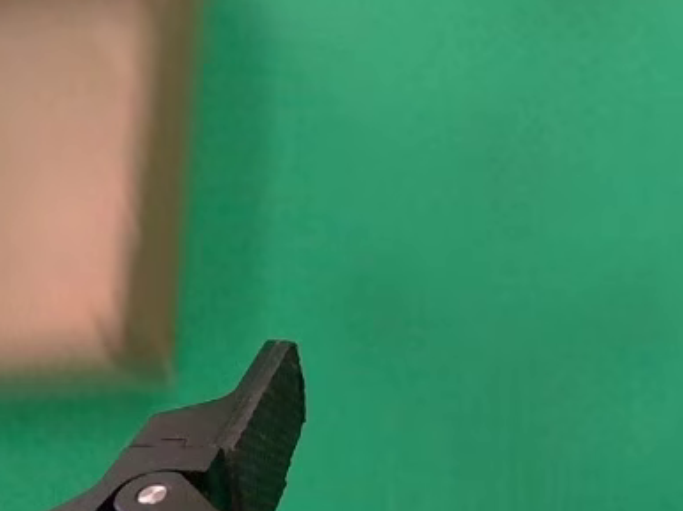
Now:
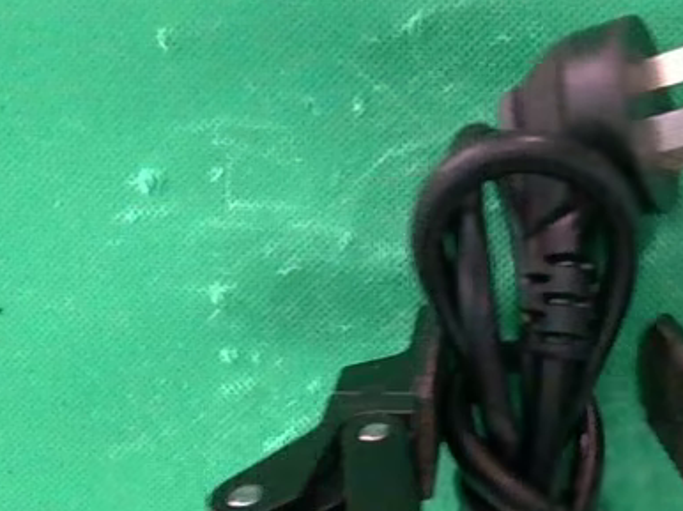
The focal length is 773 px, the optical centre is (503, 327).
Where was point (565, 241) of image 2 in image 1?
out of view
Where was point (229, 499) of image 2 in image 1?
on the gripper
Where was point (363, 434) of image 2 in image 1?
on the gripper
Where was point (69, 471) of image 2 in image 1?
out of view
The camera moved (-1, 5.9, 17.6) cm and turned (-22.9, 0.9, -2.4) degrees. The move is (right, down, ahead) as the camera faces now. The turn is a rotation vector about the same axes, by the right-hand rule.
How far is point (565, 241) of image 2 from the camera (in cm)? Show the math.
In image 1: out of view, so can't triangulate
Estimated depth ~ 13.5 cm
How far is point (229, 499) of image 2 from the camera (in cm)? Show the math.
In image 1: it moves with the camera, so can't triangulate
Estimated depth ~ 10.8 cm
